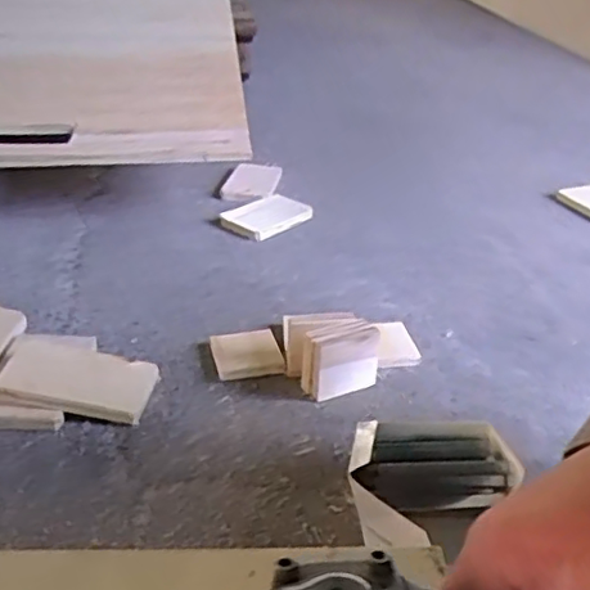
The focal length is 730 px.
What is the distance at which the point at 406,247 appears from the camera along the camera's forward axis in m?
1.097

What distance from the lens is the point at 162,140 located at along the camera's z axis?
1.055 meters

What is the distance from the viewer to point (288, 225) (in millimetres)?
1116

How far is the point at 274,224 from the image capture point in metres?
1.111

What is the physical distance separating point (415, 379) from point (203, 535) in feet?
1.031

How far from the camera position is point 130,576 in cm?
46.0

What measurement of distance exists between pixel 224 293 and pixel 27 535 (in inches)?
16.63

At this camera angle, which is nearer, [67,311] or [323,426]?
[323,426]

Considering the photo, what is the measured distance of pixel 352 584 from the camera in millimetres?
239

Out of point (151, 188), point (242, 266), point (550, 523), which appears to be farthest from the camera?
point (151, 188)

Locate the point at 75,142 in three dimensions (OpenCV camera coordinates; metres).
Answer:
(-0.308, -0.214, 1.037)

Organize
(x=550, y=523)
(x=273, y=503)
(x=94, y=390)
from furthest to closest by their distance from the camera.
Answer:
(x=94, y=390) → (x=273, y=503) → (x=550, y=523)

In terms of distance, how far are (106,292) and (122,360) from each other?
17.5cm

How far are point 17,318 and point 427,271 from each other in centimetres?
54.4

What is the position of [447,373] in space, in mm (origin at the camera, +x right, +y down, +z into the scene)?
(177, 91, 840)

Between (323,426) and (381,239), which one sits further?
(381,239)

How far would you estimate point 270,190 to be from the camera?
1.205m

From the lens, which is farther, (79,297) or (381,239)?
(381,239)

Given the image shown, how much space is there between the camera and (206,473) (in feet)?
2.252

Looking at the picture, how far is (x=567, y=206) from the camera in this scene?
1.249 meters

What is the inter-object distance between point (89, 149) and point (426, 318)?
0.515 m

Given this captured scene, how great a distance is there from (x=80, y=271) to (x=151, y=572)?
603mm

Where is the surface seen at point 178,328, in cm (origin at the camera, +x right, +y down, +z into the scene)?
(-14.2, 4.1, 89.5)
